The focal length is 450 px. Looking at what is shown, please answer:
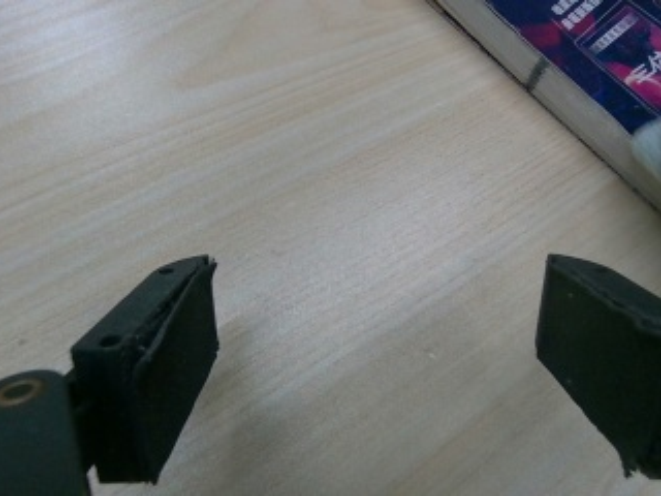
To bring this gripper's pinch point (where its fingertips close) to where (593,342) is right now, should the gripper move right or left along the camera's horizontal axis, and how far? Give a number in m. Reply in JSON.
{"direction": "right", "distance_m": 0.032}

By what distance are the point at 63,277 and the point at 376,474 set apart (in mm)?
95

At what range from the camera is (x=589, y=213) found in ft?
0.451

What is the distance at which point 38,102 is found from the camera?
0.145 metres

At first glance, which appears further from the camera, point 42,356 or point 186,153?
point 186,153

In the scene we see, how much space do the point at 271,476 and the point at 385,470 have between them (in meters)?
0.026

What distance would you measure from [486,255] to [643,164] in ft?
0.190

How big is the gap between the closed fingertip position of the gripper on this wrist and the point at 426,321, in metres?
0.019

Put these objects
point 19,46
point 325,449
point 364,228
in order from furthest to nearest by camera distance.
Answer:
point 19,46 → point 364,228 → point 325,449

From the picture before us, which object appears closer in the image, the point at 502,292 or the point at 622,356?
the point at 622,356

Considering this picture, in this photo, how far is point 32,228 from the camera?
0.126 metres

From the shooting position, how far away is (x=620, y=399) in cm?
6.9

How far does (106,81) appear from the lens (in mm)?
150

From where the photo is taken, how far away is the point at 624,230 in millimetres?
135

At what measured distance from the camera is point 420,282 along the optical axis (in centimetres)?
12.5

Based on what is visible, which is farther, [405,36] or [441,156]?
[405,36]

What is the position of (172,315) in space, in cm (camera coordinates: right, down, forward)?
(-2.6, 1.1, 7.4)

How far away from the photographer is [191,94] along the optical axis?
150mm

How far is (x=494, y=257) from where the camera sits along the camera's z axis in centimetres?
12.9

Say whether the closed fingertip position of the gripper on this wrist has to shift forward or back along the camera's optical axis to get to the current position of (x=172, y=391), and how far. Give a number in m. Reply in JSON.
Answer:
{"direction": "back", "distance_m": 0.040}

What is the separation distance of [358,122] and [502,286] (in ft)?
0.227

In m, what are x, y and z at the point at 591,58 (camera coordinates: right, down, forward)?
(0.090, -0.065, 0.151)

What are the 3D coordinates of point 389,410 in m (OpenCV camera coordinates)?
(0.015, 0.040, 0.110)

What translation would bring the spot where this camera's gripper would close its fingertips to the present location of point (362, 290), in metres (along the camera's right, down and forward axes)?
(-0.004, 0.004, 0.010)

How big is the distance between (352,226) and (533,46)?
0.299ft

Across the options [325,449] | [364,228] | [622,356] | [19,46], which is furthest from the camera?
[19,46]
